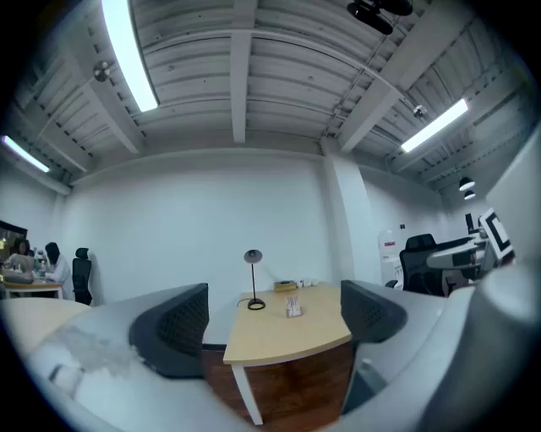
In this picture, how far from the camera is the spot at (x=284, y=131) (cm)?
178.0 cm
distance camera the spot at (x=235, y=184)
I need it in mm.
1593 mm
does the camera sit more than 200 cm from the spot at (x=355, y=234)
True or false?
False
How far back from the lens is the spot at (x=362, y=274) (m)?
1.315 m
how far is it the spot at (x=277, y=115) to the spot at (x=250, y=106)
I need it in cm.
38.9 cm
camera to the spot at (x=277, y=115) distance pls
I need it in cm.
150.2 cm
